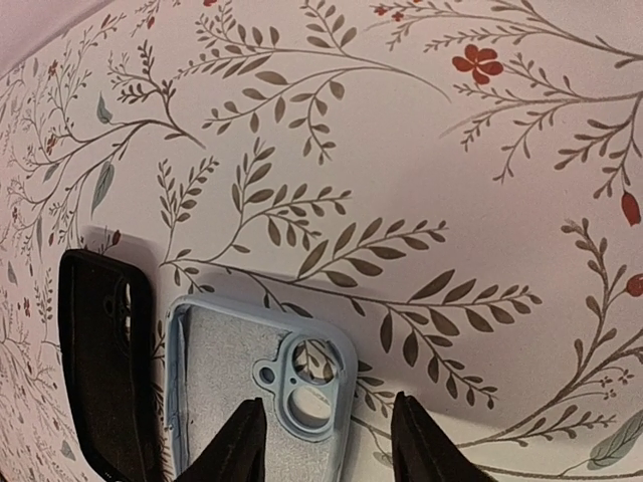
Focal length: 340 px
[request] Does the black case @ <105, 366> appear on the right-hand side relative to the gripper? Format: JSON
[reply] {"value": false}
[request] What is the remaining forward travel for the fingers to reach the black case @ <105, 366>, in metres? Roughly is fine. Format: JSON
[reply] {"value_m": 0.04}
